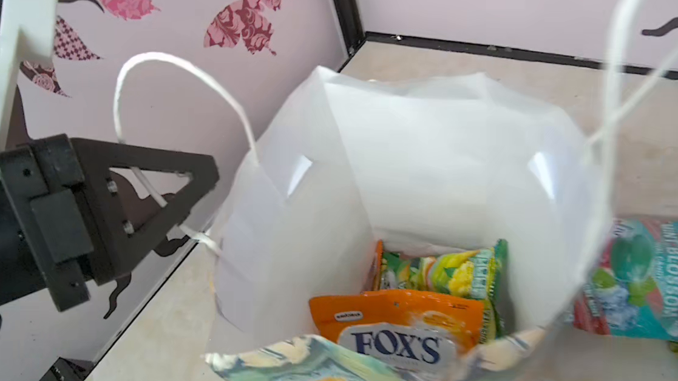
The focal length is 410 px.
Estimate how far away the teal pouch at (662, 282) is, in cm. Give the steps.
Actual span: about 10.9 cm
Edge pixels: (653, 338), (673, 220)
Span in the image = sqrt((673 - 653)^2 + (338 - 220)^2) = 120 px
Depth = focal length * actual span / span in the image = 410 * 10.9 / 120 = 37.2 cm
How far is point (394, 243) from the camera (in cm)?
43.3
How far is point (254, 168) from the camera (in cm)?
26.5
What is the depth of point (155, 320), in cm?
57.3
